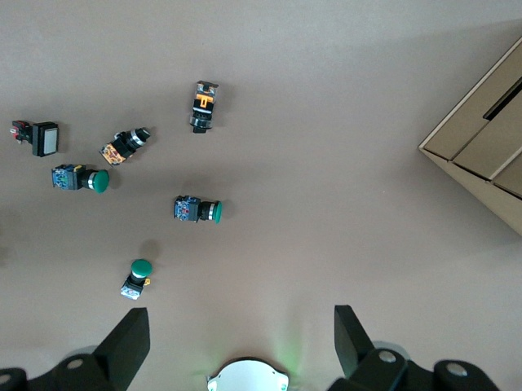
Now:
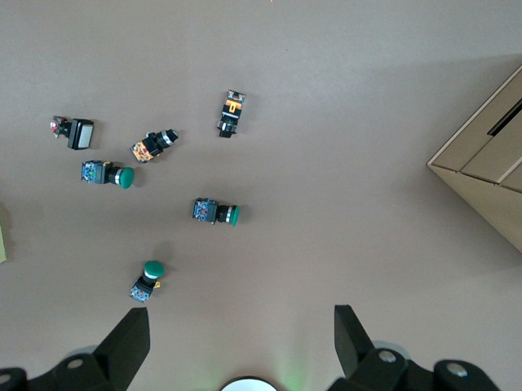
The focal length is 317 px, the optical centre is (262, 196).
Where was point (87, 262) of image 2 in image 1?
[75, 264]
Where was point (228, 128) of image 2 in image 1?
[202, 124]
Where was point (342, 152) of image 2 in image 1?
[326, 140]
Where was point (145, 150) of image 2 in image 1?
[116, 152]
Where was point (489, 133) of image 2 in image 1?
[485, 116]
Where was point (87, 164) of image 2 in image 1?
[57, 171]
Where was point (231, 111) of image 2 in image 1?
[202, 106]
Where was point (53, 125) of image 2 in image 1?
[13, 131]
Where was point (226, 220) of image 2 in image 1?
[209, 218]
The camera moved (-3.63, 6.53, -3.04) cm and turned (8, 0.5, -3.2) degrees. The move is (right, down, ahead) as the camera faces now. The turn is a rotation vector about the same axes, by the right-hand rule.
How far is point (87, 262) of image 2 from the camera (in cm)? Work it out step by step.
Same point in image 1: (75, 264)
Lens distortion: small
With the camera's turn undone = (75, 264) rotated by (-8, -0.5, 3.2) degrees = (59, 301)
Shift in y = 301 - 262 = 39 px
Pixels from centre = 301 - 196 = 105 px
Depth = (focal length * move down - pixels from centre * move ahead) / shift = (317 * 6.53 - 105 * (-3.04)) / 39 = (2070.01 - (-319.2)) / 39 = 2389.21 / 39 = 61.3 cm
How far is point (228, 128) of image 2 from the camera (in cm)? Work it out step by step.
Same point in image 1: (202, 124)
Lens distortion: small
With the camera's turn undone = (202, 124) rotated by (-8, -0.5, 3.2) degrees = (203, 166)
Shift in y = 166 - 128 = 38 px
Pixels from centre = 166 - 196 = -30 px
Depth = (focal length * move down - pixels from centre * move ahead) / shift = (317 * 6.53 - (-30) * (-3.04)) / 38 = (2070.01 - 91.2) / 38 = 1978.81 / 38 = 52.1 cm
